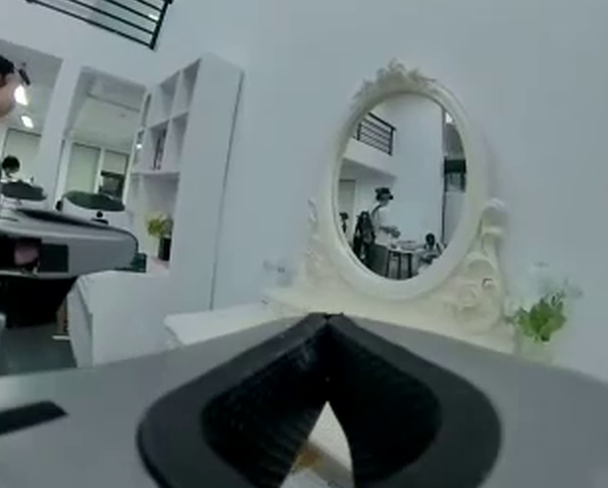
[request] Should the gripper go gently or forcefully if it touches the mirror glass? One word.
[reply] Gently
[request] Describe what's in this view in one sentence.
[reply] A dark gripper points toward a white vanity with an ornate oval mirror, with white shelving to the left, some greenery and people visible in the reflection.
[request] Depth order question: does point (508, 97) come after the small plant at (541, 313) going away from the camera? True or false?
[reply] True.
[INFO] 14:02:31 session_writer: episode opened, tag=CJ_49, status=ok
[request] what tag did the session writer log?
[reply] CJ_49
